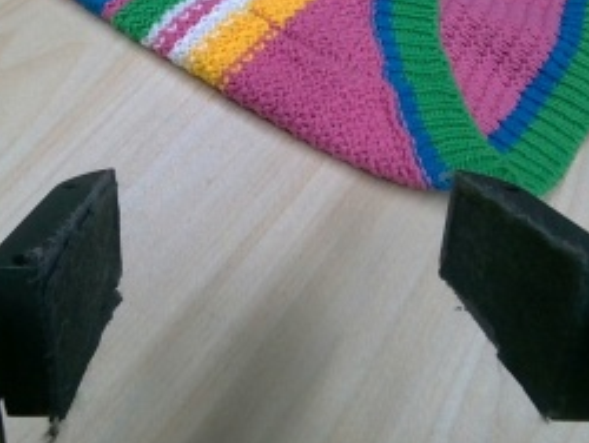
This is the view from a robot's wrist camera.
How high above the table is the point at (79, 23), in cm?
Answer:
0.0 centimetres
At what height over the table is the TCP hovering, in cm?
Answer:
3.4 centimetres
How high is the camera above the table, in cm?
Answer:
13.8 centimetres
